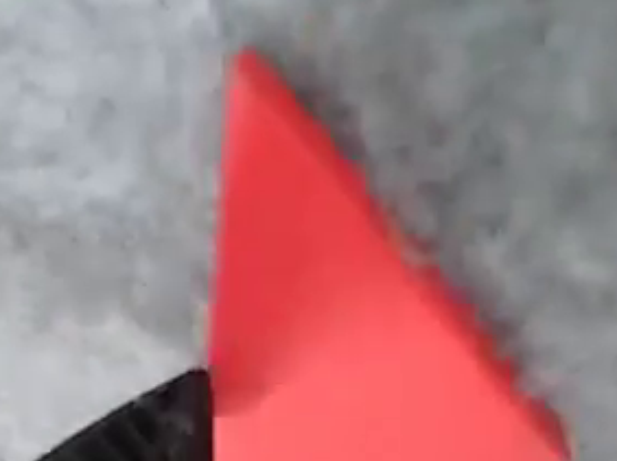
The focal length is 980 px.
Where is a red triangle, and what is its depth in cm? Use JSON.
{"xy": [359, 376], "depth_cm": 11.9}
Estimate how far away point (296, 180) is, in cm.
11.0
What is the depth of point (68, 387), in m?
0.139
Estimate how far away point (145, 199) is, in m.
0.120
